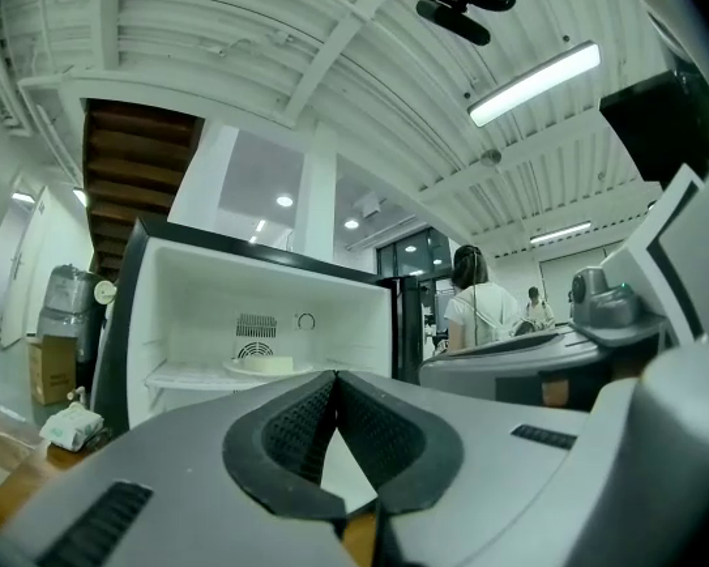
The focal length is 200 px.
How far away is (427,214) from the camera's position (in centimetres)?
344.3

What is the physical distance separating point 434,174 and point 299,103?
7.379ft

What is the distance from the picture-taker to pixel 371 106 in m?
1.726

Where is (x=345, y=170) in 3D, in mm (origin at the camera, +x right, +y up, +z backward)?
(-103, 1482, -2350)

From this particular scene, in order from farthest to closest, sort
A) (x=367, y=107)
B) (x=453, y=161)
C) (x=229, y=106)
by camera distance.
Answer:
(x=453, y=161) > (x=367, y=107) > (x=229, y=106)

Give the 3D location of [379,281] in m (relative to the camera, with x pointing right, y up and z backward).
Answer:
(0.059, 0.005, -0.467)

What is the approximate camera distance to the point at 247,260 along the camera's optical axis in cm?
27.3

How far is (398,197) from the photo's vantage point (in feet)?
9.719

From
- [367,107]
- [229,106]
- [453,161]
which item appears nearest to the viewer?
[229,106]

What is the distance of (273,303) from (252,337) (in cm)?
9.6

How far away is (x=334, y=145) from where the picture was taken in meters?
1.979

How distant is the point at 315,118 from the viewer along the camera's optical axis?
72.37 inches

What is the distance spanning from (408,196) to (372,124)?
1242mm

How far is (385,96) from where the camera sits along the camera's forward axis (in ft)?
5.235

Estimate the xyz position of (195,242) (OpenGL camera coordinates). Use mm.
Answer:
(-234, 60, -234)

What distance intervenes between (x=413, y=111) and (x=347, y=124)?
0.780 m

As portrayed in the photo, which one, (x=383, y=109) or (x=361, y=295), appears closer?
(x=361, y=295)

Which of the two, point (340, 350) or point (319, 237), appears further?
point (319, 237)

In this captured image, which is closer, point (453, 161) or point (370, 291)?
point (370, 291)

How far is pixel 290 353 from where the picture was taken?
1.552 ft

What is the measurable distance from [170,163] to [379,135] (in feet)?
8.557

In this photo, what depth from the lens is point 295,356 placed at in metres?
0.481

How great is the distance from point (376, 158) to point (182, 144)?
8.242 ft
